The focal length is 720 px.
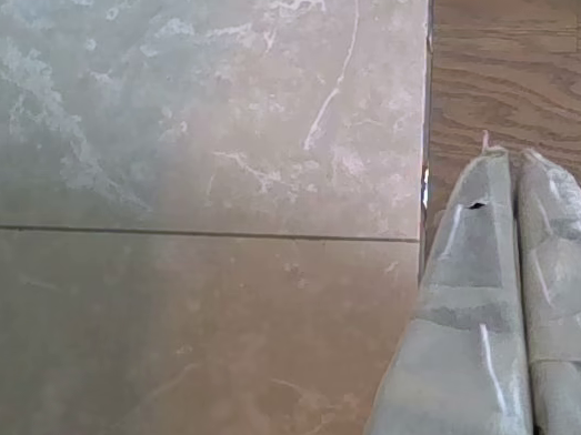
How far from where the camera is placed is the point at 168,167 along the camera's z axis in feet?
2.166

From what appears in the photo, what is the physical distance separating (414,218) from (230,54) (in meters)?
0.219

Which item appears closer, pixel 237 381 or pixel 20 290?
pixel 237 381

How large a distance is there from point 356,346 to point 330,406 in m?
0.054

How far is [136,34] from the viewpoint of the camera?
2.228 ft

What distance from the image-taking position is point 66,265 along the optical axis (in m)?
0.671

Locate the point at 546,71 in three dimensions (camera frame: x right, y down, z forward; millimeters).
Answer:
(223, -129, 602)

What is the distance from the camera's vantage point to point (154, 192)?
66.0 centimetres

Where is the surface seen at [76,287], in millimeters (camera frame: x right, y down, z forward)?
(-177, 60, 667)

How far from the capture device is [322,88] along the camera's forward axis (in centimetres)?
64.1

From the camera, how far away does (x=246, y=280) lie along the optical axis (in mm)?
635

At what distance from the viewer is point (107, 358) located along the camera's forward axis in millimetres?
655

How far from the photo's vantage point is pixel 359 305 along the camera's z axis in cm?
61.4

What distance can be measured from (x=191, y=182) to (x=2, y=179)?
16.7 centimetres

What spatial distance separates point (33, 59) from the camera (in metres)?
0.696

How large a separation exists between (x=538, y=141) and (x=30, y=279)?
0.453 metres

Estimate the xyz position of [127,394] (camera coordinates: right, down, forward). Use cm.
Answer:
(-13.2, 14.9, 64.7)

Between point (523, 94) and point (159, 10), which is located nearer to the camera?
point (523, 94)

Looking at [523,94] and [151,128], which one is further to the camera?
[151,128]

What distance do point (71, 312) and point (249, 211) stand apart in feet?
0.569

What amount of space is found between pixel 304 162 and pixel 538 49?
8.99 inches
